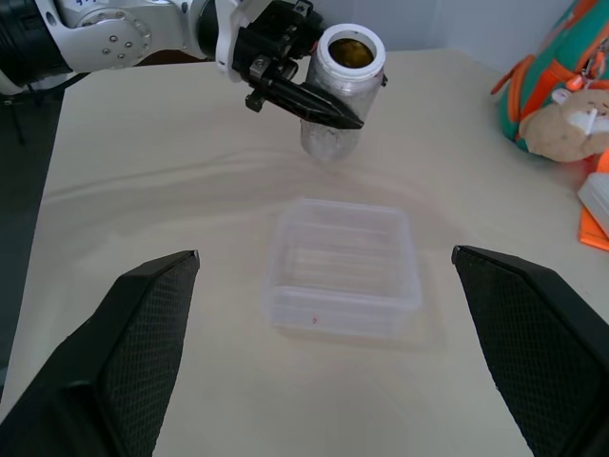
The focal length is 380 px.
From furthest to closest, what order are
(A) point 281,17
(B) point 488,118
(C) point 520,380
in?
(B) point 488,118 → (A) point 281,17 → (C) point 520,380

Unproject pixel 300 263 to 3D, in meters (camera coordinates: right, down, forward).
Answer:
(0.001, 0.030, 0.314)

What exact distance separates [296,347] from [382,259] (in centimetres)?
11.2

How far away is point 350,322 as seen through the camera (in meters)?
0.263

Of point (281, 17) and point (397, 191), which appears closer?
point (281, 17)

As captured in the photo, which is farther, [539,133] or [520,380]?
[539,133]

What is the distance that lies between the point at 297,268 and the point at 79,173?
257mm

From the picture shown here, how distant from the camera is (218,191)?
0.383 metres

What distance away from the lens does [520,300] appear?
2.91 inches

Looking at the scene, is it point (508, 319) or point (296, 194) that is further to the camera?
point (296, 194)

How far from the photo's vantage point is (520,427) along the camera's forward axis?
0.240 ft

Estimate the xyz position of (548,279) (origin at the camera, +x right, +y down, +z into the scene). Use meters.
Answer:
(0.048, 0.010, 0.072)

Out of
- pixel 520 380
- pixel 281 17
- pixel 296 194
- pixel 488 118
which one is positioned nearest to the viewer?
pixel 520 380

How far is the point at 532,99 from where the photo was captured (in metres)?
0.462

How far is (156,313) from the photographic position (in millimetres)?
74

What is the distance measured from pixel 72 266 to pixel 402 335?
0.869ft

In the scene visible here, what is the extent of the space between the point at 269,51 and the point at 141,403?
0.243 meters

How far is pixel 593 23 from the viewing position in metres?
0.413

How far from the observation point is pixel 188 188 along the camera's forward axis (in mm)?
384

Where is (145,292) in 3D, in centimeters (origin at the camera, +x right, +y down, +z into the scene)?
(-2.9, 1.2, 7.1)

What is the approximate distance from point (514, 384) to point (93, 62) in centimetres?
29.6

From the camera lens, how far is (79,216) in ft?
1.134

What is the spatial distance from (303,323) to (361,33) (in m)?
0.208
